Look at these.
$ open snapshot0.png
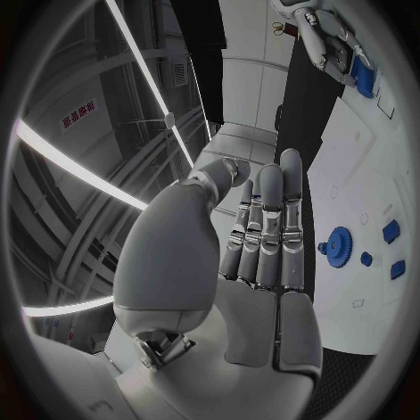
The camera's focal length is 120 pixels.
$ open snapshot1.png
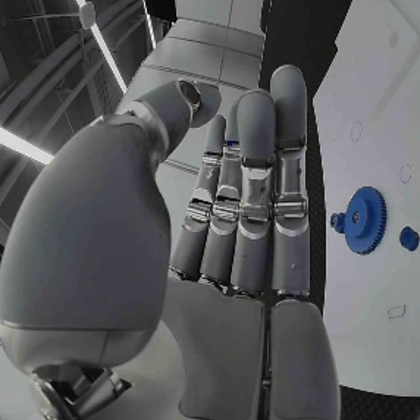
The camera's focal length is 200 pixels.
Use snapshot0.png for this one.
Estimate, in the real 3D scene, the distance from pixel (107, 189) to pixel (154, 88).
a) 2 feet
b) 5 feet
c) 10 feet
b
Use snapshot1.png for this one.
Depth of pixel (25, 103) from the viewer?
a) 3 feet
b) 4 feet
b
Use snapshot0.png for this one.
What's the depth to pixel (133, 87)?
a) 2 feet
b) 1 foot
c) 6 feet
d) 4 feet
c
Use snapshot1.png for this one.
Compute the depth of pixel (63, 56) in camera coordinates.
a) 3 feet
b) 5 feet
b
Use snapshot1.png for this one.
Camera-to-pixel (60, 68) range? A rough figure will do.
5 feet.
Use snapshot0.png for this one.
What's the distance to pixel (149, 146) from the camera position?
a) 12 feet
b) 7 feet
b
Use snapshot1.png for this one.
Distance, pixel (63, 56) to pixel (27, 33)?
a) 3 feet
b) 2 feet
b
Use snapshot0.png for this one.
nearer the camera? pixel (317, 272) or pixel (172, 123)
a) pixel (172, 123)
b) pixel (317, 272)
b
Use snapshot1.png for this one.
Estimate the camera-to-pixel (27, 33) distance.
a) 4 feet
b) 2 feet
a
